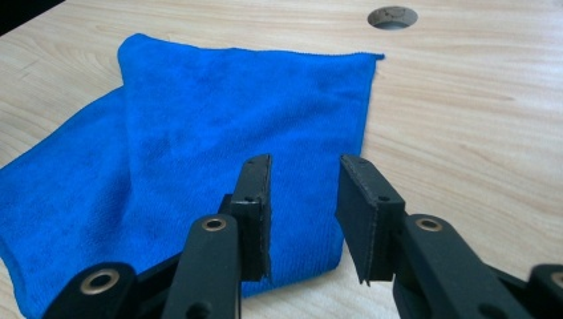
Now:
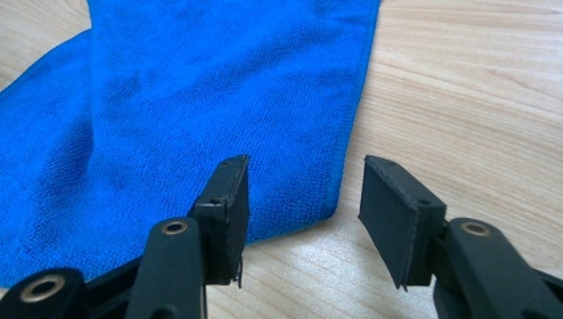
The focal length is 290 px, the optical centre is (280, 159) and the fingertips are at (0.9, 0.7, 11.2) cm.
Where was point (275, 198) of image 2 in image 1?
[290, 253]
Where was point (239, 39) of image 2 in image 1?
[254, 106]
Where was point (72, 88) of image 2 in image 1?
[106, 142]
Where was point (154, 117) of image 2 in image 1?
[183, 174]
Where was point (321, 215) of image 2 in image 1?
[328, 267]
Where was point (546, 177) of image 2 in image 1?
[504, 238]
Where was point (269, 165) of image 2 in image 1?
[283, 222]
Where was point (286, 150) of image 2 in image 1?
[297, 210]
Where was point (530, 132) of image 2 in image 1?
[492, 200]
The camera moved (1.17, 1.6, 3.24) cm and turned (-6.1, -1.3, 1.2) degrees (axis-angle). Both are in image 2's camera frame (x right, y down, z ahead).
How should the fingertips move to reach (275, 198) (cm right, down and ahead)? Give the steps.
In image 1: (290, 253)
Lens distortion: small
With the camera's turn undone = (290, 253) rotated by (6.1, 1.3, -1.2) degrees = (298, 220)
Parallax in x = 298 - 275 = 23 px
Pixels from centre = 298 - 280 = 18 px
Depth = (focal length * move right - pixels from centre * move ahead) / parallax = (290 * 1.17 - 18 * 3.24) / 23 = (339.3 - 58.32) / 23 = 280.98 / 23 = 12.2 cm
Right of the camera = (x - centre x) * depth / focal length = (275 - 280) * 12.2 / 290 = -0.2 cm
Down from the camera = (y - centre y) * depth / focal length = (198 - 159) * 12.2 / 290 = 1.6 cm
Offset = (right, down, depth) - fingertips = (-0.2, 1.6, 12.2) - (0.9, 0.7, 11.2) = (-1.1, 0.9, 1.0) cm
Would the fingertips close on that exact spot? maybe
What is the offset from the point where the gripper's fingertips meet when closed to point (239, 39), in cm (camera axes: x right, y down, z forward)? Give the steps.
In image 1: (254, 106)
Lens distortion: small
With the camera's turn undone = (254, 106) rotated by (6.1, 1.3, -1.2) degrees = (259, 74)
Parallax in y = 74 - 39 = 35 px
Pixels from centre = 74 - 159 = -85 px
Depth = (focal length * move down - pixels from centre * move ahead) / parallax = (290 * 1.6 - (-85) * 3.24) / 35 = (464 - (-275.4)) / 35 = 739.4 / 35 = 21.1 cm
Right of the camera = (x - centre x) * depth / focal length = (239 - 280) * 21.1 / 290 = -3.0 cm
Down from the camera = (y - centre y) * depth / focal length = (39 - 159) * 21.1 / 290 = -8.7 cm
Offset = (right, down, depth) - fingertips = (-3.0, -8.7, 21.1) - (0.9, 0.7, 11.2) = (-3.9, -9.4, 9.9) cm
Would the fingertips close on that exact spot? no
